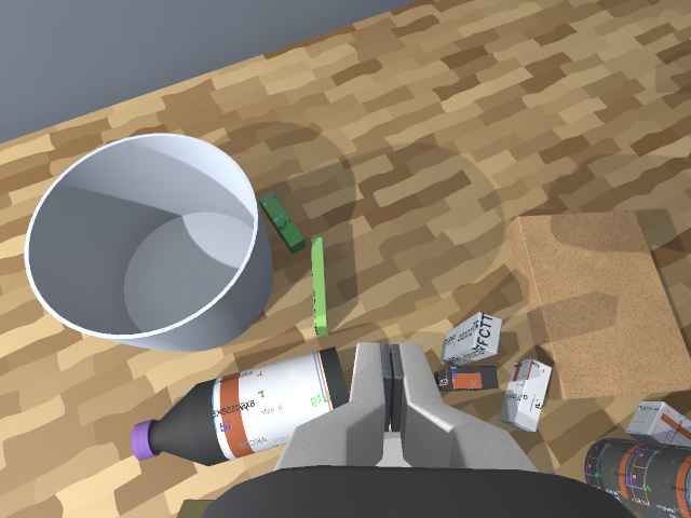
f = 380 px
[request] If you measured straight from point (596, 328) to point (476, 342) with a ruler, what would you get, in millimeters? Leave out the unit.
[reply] 165
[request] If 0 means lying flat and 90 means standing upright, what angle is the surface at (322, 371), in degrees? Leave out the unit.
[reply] 22
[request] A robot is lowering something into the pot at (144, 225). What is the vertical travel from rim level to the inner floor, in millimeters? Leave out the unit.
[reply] 124
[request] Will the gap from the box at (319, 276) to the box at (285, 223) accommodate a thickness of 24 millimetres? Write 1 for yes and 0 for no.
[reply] 0
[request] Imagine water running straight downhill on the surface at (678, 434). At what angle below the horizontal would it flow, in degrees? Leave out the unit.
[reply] 0
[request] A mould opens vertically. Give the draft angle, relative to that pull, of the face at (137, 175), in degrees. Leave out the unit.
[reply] 2
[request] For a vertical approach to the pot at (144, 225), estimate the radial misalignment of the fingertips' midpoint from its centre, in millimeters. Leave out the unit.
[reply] 205
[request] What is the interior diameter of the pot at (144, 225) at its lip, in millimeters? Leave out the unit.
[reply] 169
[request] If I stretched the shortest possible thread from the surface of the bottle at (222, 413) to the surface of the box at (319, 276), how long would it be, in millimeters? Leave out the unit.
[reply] 18
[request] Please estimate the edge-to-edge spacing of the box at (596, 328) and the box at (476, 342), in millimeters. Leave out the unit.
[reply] 74
